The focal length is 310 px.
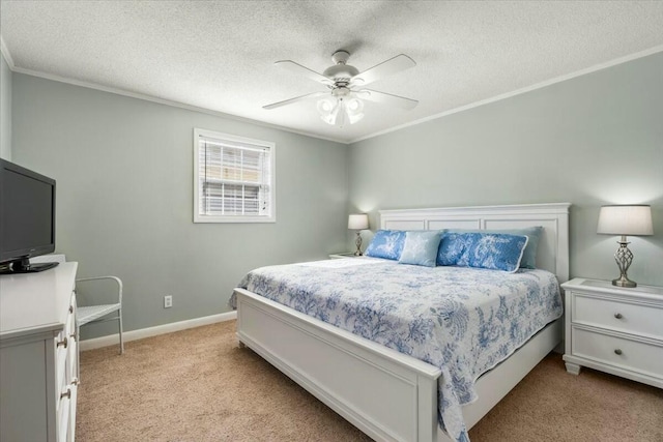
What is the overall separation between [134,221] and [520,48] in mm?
3673

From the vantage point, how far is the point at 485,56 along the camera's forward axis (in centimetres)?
240

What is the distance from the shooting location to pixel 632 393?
2.09m

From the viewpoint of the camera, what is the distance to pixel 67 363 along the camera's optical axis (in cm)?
139

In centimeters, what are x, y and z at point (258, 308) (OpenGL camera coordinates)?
(-60, -73, -256)

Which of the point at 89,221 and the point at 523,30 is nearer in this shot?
the point at 523,30

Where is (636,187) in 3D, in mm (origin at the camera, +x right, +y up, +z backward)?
(2358, 256, -2398)

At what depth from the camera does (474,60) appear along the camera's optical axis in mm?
2465

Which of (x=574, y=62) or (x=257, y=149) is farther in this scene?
(x=257, y=149)

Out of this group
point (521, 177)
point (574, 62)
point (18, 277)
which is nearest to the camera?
point (18, 277)

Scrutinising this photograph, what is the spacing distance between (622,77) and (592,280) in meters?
1.64

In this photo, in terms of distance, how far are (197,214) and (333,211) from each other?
1986 millimetres

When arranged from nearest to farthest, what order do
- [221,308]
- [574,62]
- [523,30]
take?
[523,30] → [574,62] → [221,308]

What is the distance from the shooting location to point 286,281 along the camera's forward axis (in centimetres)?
239

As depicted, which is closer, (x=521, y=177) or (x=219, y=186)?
(x=521, y=177)

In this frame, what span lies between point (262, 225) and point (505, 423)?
3114 millimetres

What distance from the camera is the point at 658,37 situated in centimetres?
218

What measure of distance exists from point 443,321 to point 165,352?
2500mm

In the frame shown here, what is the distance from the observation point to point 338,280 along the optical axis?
2264 mm

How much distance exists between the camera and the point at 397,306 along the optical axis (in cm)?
161

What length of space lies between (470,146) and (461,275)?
67.1 inches

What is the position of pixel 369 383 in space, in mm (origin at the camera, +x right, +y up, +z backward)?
(196, -845, -1611)

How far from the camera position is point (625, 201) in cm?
244
